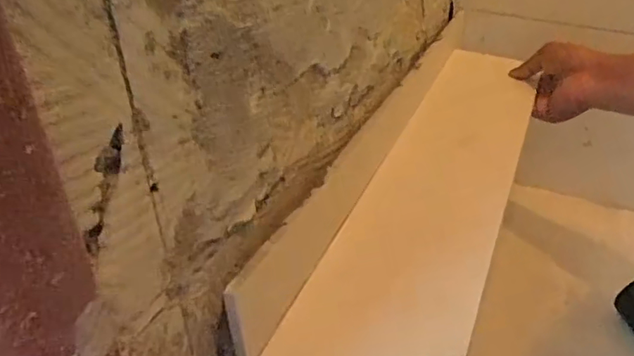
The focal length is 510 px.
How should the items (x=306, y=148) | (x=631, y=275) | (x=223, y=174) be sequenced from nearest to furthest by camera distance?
1. (x=223, y=174)
2. (x=306, y=148)
3. (x=631, y=275)

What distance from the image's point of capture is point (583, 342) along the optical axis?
57.5 cm

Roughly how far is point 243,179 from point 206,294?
7.2cm

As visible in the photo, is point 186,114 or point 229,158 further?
point 229,158

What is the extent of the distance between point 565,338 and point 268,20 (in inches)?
20.13

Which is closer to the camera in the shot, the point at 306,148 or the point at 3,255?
the point at 3,255

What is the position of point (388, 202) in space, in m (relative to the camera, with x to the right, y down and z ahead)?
(0.066, 0.021, 0.456)

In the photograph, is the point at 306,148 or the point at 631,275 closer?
the point at 306,148

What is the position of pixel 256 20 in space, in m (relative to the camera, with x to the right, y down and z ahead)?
(-0.034, -0.091, 0.295)

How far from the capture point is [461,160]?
49.1 cm

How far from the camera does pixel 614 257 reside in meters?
0.676

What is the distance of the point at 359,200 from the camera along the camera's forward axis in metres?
0.461

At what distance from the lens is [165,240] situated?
27.8cm

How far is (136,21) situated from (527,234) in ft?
2.080

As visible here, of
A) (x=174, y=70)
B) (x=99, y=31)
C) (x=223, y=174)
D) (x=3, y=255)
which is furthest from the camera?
(x=223, y=174)

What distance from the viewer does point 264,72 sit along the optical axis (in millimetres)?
318

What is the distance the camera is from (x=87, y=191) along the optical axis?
22.6cm

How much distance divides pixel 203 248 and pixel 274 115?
0.094 m

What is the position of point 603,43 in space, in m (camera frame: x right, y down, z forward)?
(0.411, -0.193, 0.662)

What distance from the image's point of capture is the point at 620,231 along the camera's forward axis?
71.5cm

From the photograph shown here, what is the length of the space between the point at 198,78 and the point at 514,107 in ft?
1.409

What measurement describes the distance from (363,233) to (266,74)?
0.172 metres

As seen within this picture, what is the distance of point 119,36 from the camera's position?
0.219m
